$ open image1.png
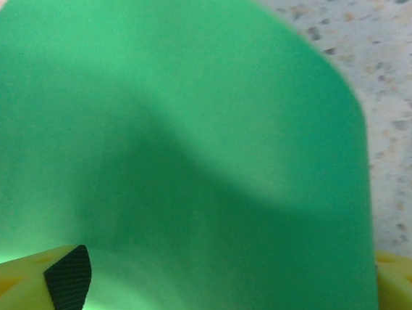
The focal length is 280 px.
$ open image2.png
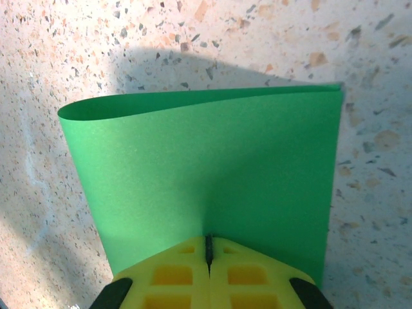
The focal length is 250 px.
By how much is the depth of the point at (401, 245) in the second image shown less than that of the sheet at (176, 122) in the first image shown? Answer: 0.036 m
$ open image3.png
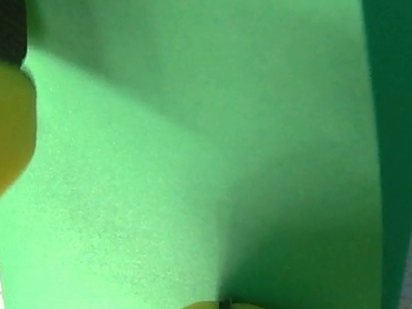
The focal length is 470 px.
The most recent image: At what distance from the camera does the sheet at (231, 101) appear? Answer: 0.078 m
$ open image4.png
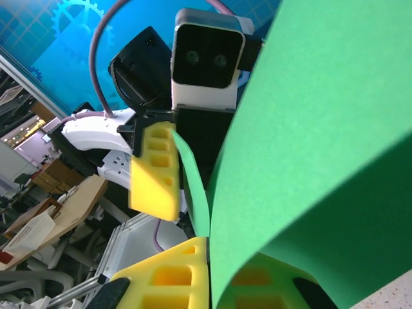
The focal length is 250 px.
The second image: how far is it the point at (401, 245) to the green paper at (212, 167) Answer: 0.052 m
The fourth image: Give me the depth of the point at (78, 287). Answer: 0.840 m
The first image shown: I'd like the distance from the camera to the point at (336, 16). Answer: 0.091 m
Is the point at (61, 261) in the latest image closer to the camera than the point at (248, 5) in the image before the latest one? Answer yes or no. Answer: No
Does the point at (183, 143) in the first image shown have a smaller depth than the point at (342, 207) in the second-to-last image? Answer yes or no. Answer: No
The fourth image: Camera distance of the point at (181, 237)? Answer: 0.719 m
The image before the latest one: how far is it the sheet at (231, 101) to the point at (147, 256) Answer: 0.040 m
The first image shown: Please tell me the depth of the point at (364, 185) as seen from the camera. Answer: 0.091 m
